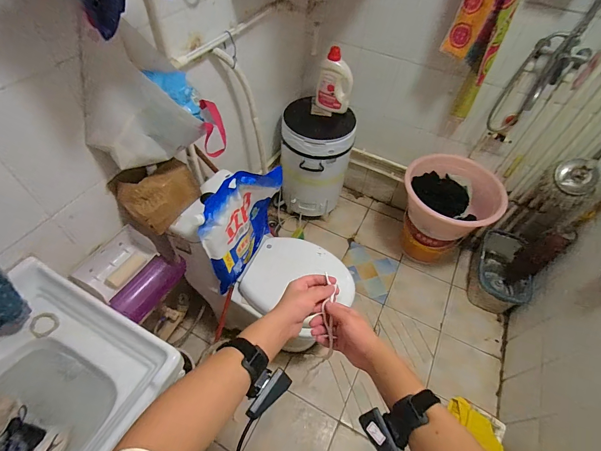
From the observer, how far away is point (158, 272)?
1011 millimetres

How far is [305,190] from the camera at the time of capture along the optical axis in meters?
1.72

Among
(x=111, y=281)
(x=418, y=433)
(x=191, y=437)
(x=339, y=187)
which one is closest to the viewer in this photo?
(x=191, y=437)

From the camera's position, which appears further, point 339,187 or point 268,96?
point 339,187

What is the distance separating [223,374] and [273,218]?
5.010ft

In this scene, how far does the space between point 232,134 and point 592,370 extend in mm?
1529

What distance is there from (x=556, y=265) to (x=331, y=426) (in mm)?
1160

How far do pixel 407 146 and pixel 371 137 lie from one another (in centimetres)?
20.7

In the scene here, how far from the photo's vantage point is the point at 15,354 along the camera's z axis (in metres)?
0.69

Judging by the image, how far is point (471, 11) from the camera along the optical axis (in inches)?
40.95

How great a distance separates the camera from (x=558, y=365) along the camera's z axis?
3.805 ft

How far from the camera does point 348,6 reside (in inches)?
54.16

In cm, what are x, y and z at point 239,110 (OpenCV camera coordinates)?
(-25.1, -47.3, 129.5)

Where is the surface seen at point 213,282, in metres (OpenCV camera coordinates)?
(-0.380, 0.250, 1.380)

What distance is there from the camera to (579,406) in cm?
101.5

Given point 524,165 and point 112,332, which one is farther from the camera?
point 524,165

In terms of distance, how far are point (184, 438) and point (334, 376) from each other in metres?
1.14

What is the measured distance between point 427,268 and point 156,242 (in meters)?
1.36

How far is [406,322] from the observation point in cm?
158.4

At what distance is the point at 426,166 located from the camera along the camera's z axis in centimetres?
154.0

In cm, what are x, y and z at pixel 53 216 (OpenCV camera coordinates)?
(-61.1, -2.3, 78.1)

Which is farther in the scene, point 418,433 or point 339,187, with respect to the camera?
point 339,187

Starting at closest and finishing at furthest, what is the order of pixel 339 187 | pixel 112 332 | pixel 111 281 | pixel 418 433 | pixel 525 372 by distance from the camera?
pixel 418 433, pixel 112 332, pixel 111 281, pixel 525 372, pixel 339 187
